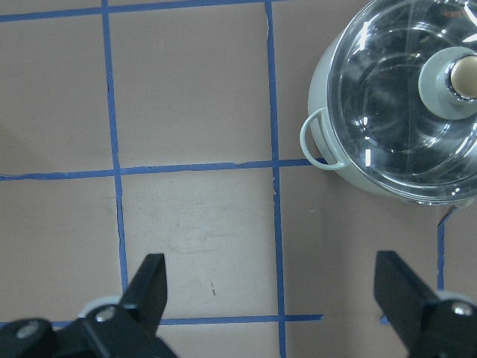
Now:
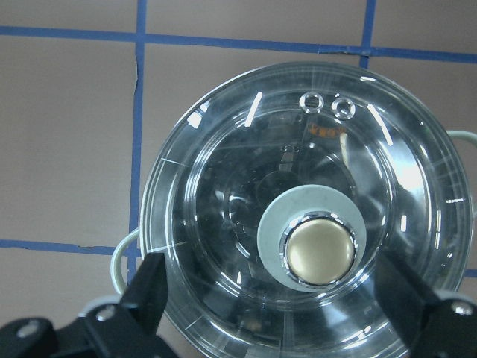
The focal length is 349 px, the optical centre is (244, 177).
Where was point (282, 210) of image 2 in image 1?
[434, 66]
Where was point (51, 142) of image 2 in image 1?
[207, 85]
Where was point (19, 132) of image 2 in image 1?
[182, 80]
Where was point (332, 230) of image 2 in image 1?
[475, 60]
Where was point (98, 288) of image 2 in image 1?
[251, 194]
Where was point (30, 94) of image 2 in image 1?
[188, 51]
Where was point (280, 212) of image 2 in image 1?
[434, 67]
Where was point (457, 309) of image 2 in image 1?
on the gripper
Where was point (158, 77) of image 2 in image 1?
[284, 26]
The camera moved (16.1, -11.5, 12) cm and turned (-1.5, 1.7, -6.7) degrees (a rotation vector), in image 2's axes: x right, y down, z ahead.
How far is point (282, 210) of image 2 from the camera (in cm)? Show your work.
Same point in image 1: (434, 66)
Lens distortion: small
Corrected for the turn = (434, 66) rotated by (1.5, -1.7, 6.7) degrees = (434, 80)
Shift in x = 434 - 282 = 152 px
Pixels from centre = 434 - 244 = 190 px
Depth = (focal length * move right - pixels from centre * move ahead) / shift = (349 * 16.1 - 190 * 12) / 152 = (5618.9 - 2280) / 152 = 3338.9 / 152 = 22.0 cm
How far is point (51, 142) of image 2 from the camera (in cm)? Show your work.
Same point in image 1: (207, 85)
Lens distortion: small
Corrected for the turn = (207, 85) rotated by (1.5, -1.7, 6.7) degrees = (208, 71)
Shift in x = 208 - 51 = 157 px
Pixels from centre = 208 - 244 = -36 px
Depth = (focal length * move right - pixels from centre * move ahead) / shift = (349 * 16.1 - (-36) * 12) / 157 = (5618.9 - (-432)) / 157 = 6050.9 / 157 = 38.5 cm
